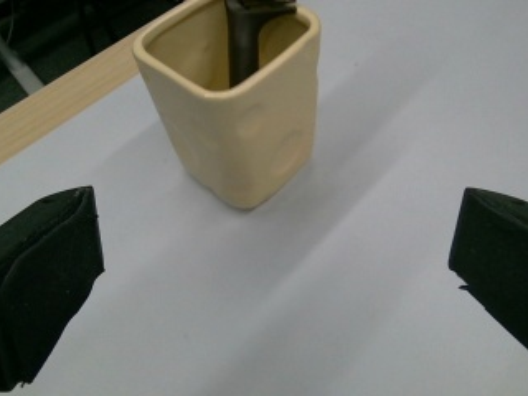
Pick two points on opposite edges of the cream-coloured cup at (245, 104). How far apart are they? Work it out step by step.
Real size ≈ 9.7 cm
Edges: (154, 101), (316, 108)
Apparent size = √((316 - 154)² + (108 - 101)²) = 162 px
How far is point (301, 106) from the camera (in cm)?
20.6
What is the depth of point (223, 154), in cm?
19.6
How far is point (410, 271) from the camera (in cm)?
22.0
